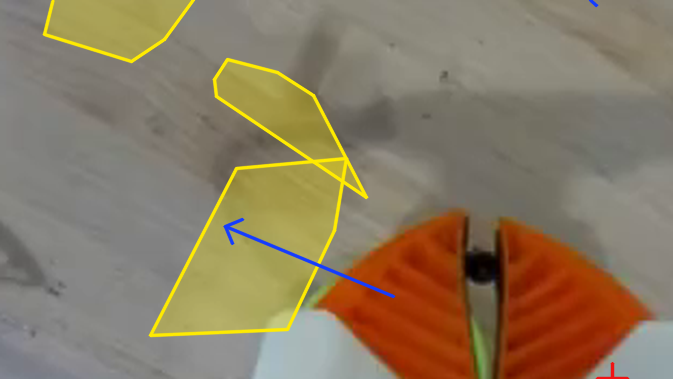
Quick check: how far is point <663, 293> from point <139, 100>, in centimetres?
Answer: 24.9cm.
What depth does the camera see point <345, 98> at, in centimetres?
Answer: 35.2cm.
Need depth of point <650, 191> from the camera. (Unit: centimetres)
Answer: 35.1cm.
